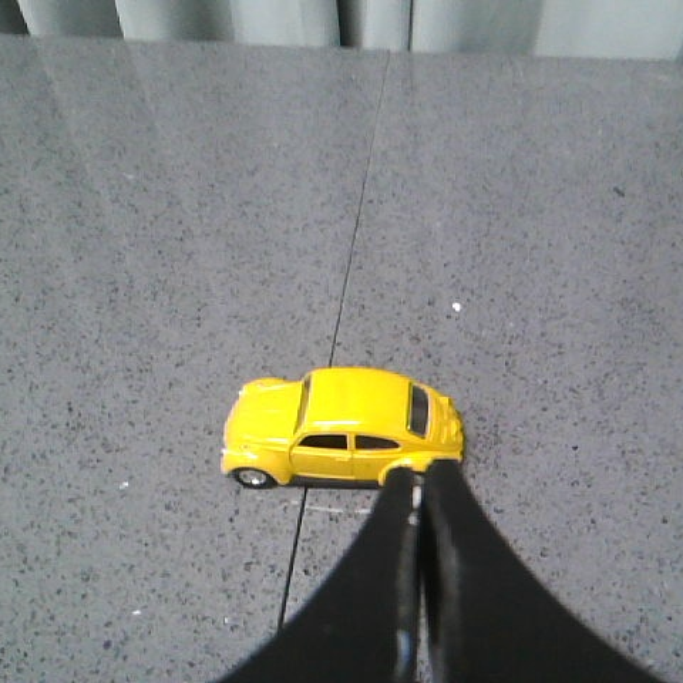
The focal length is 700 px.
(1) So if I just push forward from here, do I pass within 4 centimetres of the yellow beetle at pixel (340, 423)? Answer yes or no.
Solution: No
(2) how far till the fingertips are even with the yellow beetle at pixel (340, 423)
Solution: Approx. 6.1 inches
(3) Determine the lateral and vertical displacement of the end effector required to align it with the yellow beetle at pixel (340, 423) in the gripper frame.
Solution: Left 1.4 inches, then down 2.6 inches
